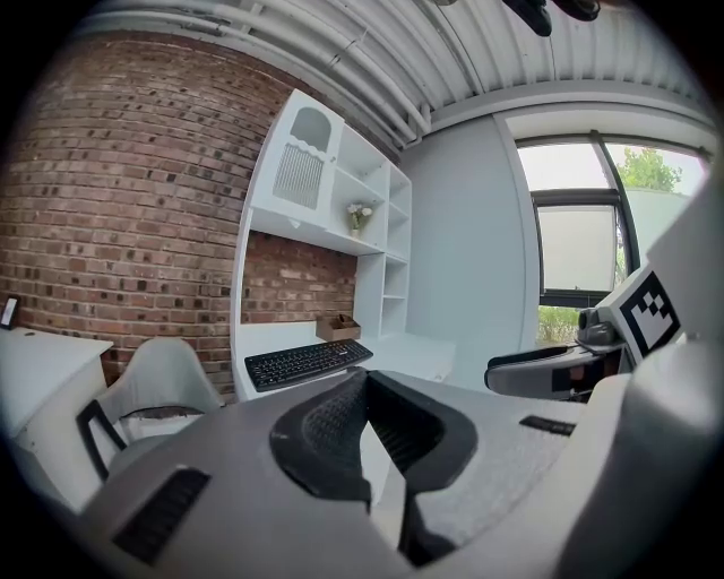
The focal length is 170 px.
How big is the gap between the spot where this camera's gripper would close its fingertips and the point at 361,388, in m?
0.02

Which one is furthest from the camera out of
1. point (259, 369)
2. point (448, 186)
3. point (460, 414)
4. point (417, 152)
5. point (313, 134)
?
point (417, 152)

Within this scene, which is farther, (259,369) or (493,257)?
(493,257)

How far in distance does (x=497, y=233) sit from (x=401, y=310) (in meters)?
0.87

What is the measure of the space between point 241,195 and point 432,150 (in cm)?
169.9

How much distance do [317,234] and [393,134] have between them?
1.43 metres

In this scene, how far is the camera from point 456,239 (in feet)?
3.78

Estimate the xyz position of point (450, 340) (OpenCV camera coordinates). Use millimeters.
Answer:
(597, 366, 1075)

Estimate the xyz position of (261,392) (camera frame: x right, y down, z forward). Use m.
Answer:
(-0.246, 0.254, 0.338)

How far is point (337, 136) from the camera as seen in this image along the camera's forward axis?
66.5 centimetres

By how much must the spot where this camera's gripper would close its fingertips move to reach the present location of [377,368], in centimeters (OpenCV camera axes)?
(3.9, 23.2, 46.3)

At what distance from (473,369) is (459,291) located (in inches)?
21.62

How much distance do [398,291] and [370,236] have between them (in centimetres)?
43.3

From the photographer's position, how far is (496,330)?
934mm

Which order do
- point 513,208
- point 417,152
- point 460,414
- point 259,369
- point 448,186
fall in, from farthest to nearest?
point 417,152 > point 448,186 > point 513,208 > point 259,369 > point 460,414

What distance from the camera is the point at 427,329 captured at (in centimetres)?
118.0

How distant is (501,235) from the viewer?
37.86 inches

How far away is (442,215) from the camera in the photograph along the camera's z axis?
1.24m

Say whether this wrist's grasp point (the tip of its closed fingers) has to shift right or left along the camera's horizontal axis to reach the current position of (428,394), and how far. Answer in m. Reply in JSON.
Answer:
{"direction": "right", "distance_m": 0.024}

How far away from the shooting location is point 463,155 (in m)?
1.15

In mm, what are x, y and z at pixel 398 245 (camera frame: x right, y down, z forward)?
(254, -308, 1216)

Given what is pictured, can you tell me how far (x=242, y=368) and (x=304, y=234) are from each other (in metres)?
0.59

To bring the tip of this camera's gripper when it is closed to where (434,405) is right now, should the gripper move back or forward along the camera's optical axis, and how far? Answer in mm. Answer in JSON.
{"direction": "back", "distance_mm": 46}

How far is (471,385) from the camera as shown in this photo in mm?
974

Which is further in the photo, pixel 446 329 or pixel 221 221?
pixel 446 329

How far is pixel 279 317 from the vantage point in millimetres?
852

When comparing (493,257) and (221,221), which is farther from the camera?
(493,257)
